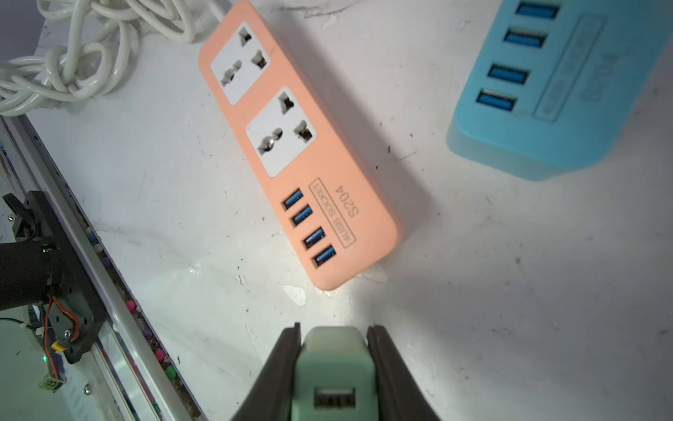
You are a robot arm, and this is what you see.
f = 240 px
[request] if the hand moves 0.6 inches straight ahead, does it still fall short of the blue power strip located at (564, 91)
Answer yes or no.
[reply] Yes.
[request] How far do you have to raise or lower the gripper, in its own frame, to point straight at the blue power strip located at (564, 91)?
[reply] Up by 3.3 inches.
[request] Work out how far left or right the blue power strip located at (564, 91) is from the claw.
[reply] Right by 3.1 inches.
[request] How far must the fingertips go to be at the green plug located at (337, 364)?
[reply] 1.0 inches.
